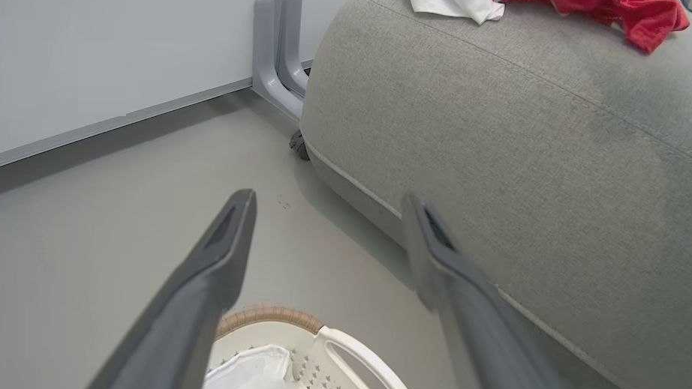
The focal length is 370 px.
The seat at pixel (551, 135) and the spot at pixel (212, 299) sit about 35.4 cm from each other.
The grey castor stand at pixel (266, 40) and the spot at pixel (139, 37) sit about 23.9 cm from each other.
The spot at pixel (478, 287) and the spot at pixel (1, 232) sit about 65.0 cm from each other.
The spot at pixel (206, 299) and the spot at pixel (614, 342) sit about 42.3 cm from each other.
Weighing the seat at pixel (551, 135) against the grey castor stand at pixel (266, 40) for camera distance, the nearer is the seat.
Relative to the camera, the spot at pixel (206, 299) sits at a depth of 7.8 cm.
